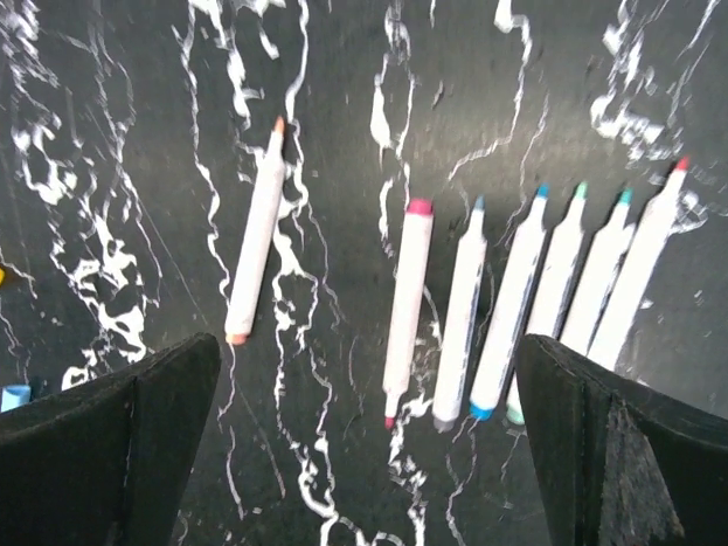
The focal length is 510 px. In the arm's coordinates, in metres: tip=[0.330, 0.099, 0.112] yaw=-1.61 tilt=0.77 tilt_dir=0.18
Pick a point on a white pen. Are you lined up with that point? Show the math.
White pen: at (268, 187)
Where the gripper would land if it went straight down: (413, 296)
Offset right in the image ~ -0.071 m
Offset up in the image ~ 0.051 m
Image right, in the arm's axes = (cos(yaw), sin(yaw)) = (cos(-1.61), sin(-1.61)) = (-0.039, -0.999)
Image up, in the arm's axes = (-sin(yaw), cos(yaw)) = (0.999, -0.039)
Move = offset right * image right + offset up * image up = -0.071 * (-0.039, -0.999) + 0.051 * (0.999, -0.039) = (0.054, 0.069) m
Target = tip + move = (0.330, 0.099) + (0.054, 0.069) = (0.384, 0.168) m
Distance to move = sqrt(0.054**2 + 0.069**2) = 0.088 m
Lined up (within 0.02 m)? 0.088 >= 0.02, so no
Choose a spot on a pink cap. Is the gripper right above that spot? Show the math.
Pink cap: at (420, 205)
Where the gripper would land if it went straight down: (413, 296)
Offset right in the image ~ 0.002 m
Offset up in the image ~ 0.043 m
Image right, in the arm's axes = (cos(yaw), sin(yaw)) = (cos(-1.61), sin(-1.61)) = (-0.039, -0.999)
Image up, in the arm's axes = (-sin(yaw), cos(yaw)) = (0.999, -0.039)
Move = offset right * image right + offset up * image up = 0.002 * (-0.039, -0.999) + 0.043 * (0.999, -0.039) = (0.043, -0.004) m
Target = tip + move = (0.330, 0.099) + (0.043, -0.004) = (0.373, 0.095) m
Distance to move = sqrt(0.043**2 + (-0.004)**2) = 0.043 m
Lined up (within 0.02 m)? 0.043 >= 0.02, so no
